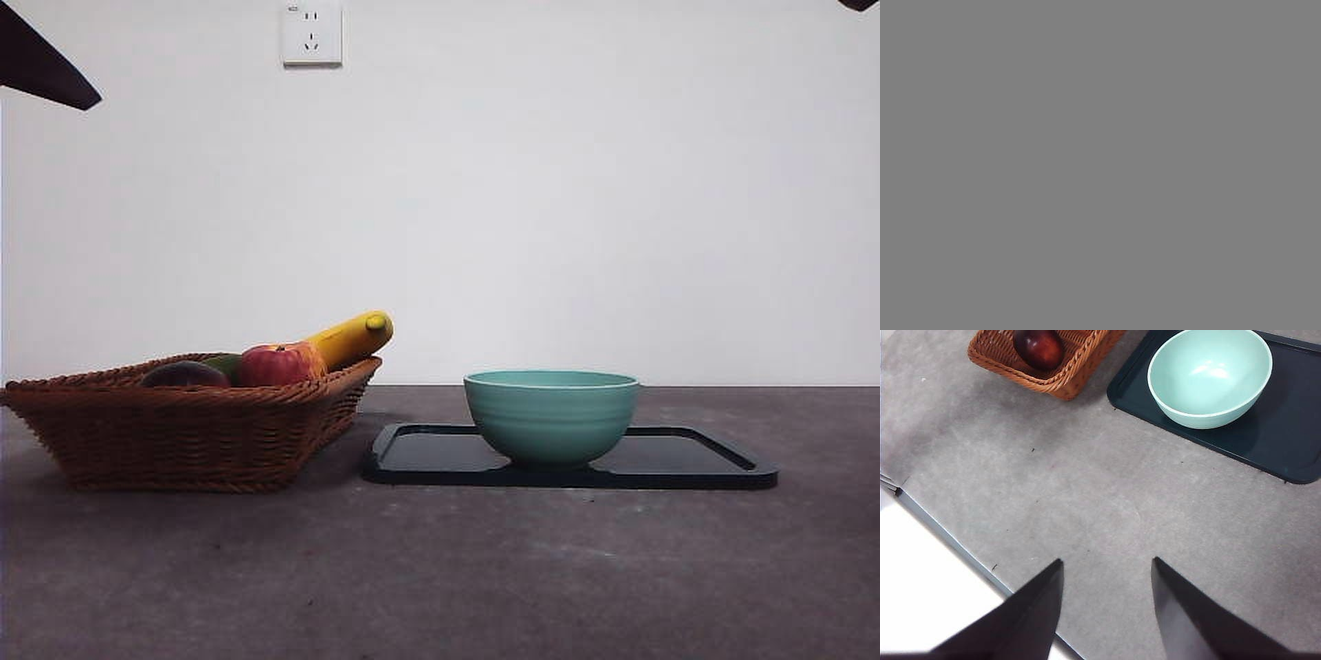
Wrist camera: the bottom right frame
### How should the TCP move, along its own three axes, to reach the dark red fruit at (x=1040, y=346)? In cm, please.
left 8.7, up 10.5 and forward 35.2

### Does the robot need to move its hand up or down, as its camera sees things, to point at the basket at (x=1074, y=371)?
up

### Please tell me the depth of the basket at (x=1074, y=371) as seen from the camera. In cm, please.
36.8

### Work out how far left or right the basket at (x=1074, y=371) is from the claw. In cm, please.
left 3.8

